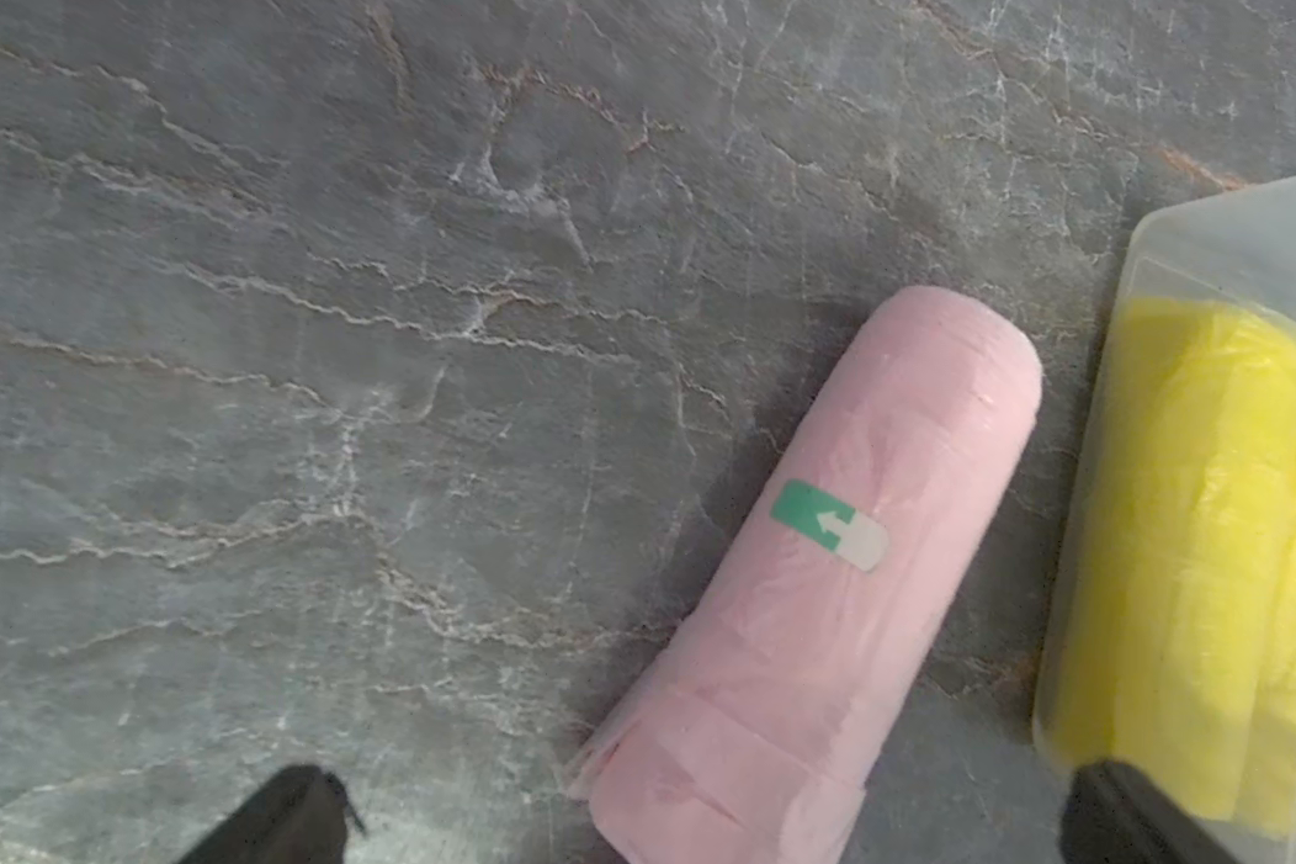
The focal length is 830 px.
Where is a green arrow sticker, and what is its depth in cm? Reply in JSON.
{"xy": [807, 507], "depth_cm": 18.8}
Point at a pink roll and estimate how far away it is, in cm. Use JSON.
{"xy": [724, 763], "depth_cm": 16.8}
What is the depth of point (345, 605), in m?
0.178
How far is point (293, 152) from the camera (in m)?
0.173
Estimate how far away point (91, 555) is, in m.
0.159
